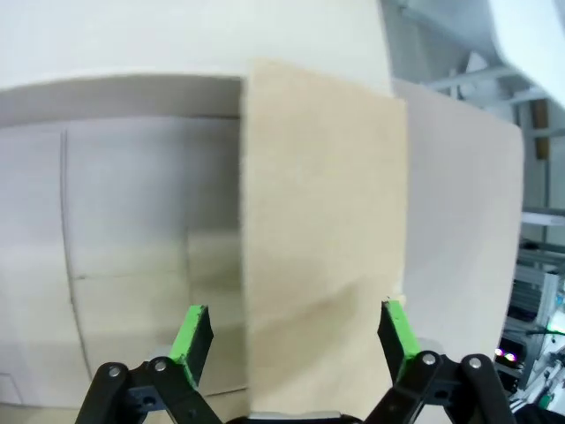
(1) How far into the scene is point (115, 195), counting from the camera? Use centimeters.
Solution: Depth: 22.1 cm.
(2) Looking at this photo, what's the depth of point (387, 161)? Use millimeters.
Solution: It's 178 mm away.
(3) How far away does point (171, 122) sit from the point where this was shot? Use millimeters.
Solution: The camera is 232 mm from point (171, 122).
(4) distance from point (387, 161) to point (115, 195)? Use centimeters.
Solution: Estimated: 19.4 cm.
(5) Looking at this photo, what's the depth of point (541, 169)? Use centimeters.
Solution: Roughly 173.5 cm.
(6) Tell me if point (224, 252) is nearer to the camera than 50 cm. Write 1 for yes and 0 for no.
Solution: 1
